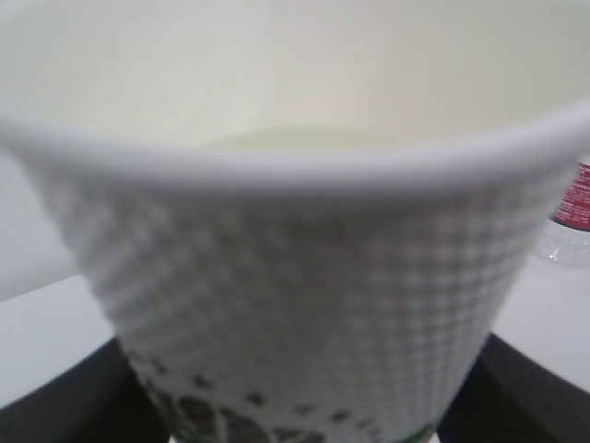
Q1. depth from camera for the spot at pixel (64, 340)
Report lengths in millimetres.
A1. 309mm

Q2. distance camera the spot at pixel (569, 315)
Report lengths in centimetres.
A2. 32.5cm

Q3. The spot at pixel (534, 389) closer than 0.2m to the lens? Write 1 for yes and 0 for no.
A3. 1

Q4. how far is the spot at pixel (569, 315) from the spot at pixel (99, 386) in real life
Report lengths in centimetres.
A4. 34.2cm

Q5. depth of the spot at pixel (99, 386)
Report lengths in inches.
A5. 2.9in

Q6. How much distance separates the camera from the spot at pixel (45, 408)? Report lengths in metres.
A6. 0.067m

